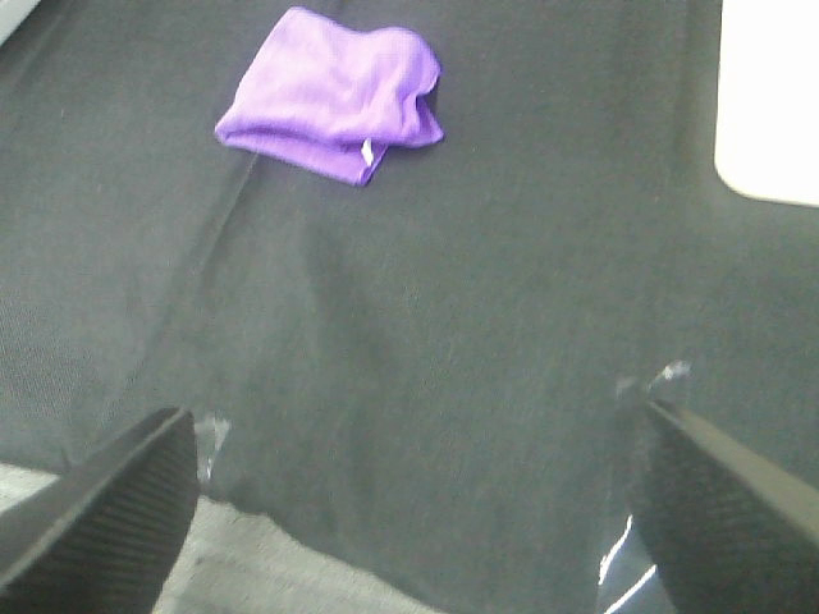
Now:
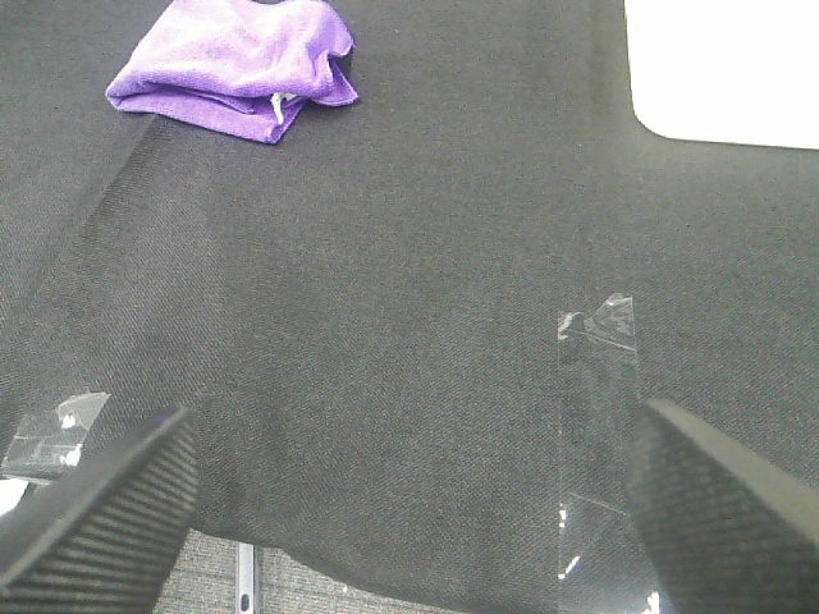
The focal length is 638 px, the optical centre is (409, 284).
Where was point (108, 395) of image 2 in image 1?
[229, 425]
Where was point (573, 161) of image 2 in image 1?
[647, 216]
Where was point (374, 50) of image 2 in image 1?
[460, 77]
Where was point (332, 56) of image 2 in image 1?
[419, 95]
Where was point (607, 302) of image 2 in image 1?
[665, 370]
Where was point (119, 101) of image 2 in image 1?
[226, 136]
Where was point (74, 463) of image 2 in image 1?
[206, 479]
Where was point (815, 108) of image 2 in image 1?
out of view
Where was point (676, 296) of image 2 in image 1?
[731, 369]
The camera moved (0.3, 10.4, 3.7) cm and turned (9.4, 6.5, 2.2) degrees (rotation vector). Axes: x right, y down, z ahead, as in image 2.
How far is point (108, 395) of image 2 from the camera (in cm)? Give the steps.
In image 1: (229, 425)
Lens distortion: small
Corrected for the turn = (229, 425) rotated by (-9.4, -6.5, -2.2) degrees = (144, 558)
Disparity in y = 558 - 395 = 163 px
Pixels from centre = 558 - 284 = 274 px
Depth = (focal length * move down - pixels from centre * move ahead) / disparity = (638 * 10.4 - 274 * 3.7) / 163 = (6635.2 - 1013.8) / 163 = 5621.4 / 163 = 34.5 cm
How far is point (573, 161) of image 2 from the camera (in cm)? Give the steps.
In image 1: (647, 216)
Lens distortion: small
Corrected for the turn = (647, 216) rotated by (-9.4, -6.5, -2.2) degrees = (566, 314)
Disparity in y = 314 - 161 = 153 px
Pixels from centre = 314 - 284 = 30 px
Depth = (focal length * move down - pixels from centre * move ahead) / disparity = (638 * 10.4 - 30 * 3.7) / 153 = (6635.2 - 111) / 153 = 6524.2 / 153 = 42.6 cm
